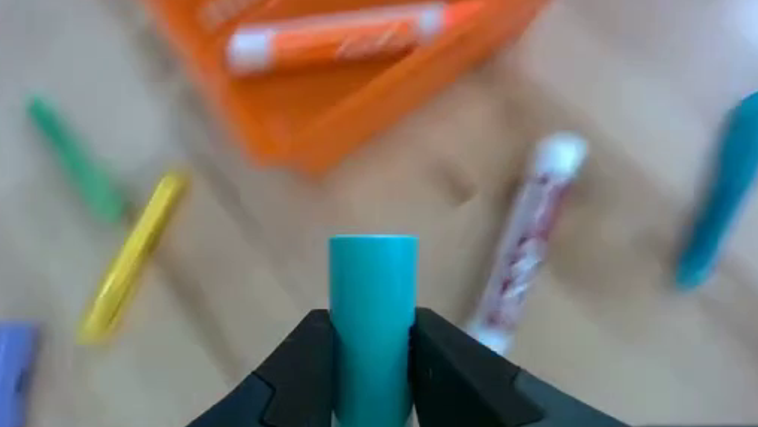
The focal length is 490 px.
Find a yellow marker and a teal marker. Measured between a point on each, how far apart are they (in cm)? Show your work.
Yellow marker: at (118, 285), depth ~ 21.7 cm
Teal marker: at (373, 260), depth ~ 9.9 cm
Difference across the image ~ 10.6 cm
Depth difference = 21.7 - 9.9 = 11.8 cm
Straight-line distance = sqrt(difference across the image**2 + depth difference**2) = sqrt(10.6**2 + 11.8**2) = 15.9 cm
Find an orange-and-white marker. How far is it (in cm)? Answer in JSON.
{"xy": [370, 33], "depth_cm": 21.1}
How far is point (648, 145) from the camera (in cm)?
20.2
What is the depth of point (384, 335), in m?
0.10
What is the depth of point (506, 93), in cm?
21.3
